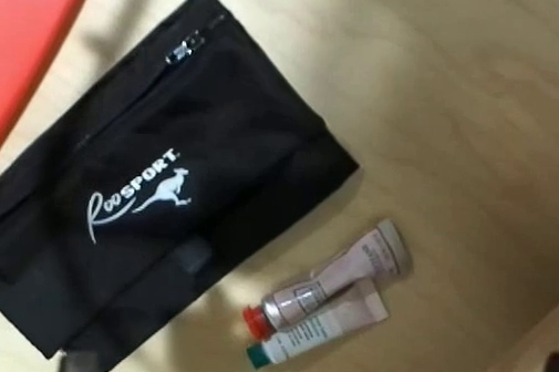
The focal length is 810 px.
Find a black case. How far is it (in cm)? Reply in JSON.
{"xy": [168, 226], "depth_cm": 37.1}
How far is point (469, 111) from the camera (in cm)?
35.0
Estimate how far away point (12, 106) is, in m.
0.35
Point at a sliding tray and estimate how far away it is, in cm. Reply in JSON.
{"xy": [489, 147], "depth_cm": 35.6}
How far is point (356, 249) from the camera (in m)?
0.37
